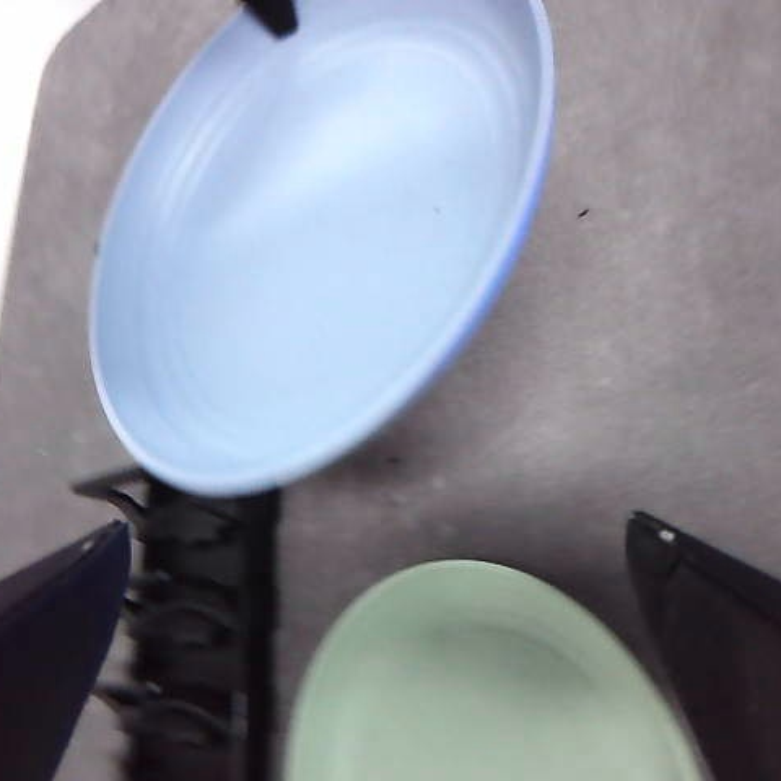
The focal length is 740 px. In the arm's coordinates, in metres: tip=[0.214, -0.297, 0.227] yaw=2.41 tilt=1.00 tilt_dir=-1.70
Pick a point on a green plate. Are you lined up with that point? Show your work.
Green plate: pixel (490, 676)
Spot straight below the gripper: (757, 631)
Gap right in the image ≈ -0.113 m
Gap up in the image ≈ -0.012 m
Image right, in the arm's axes = (cos(yaw), sin(yaw)) = (cos(2.41), sin(2.41)) = (-0.744, 0.668)
Image up, in the arm's axes = (-sin(yaw), cos(yaw)) = (-0.668, -0.744)
Move = gap right · image right + gap up · image up = -0.113 · (-0.744, 0.668) + (-0.012) · (-0.668, -0.744) = (0.092, -0.067) m
New position = tip + move = (0.214, -0.297) + (0.092, -0.067) = (0.306, -0.364) m
Distance to move = √(0.092² + (-0.067)²) = 0.114 m
Lined up (within 0.02 m)? 0.114 ≥ 0.02, so no
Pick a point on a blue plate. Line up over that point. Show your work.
Blue plate: pixel (319, 244)
Spot straight below the gripper: (757, 631)
Gap right in the image ≈ -0.089 m
Gap up in the image ≈ 0.140 m
Image right, in the arm's axes = (cos(yaw), sin(yaw)) = (cos(2.41), sin(2.41)) = (-0.744, 0.668)
Image up, in the arm's axes = (-sin(yaw), cos(yaw)) = (-0.668, -0.744)
Move = gap right · image right + gap up · image up = -0.089 · (-0.744, 0.668) + 0.140 · (-0.668, -0.744) = (-0.027, -0.164) m
New position = tip + move = (0.214, -0.297) + (-0.027, -0.164) = (0.187, -0.461) m
Distance to move = √((-0.027)² + (-0.164)²) = 0.166 m
Lined up to begin with (within 0.02 m)? 0.166 ≥ 0.02, so no
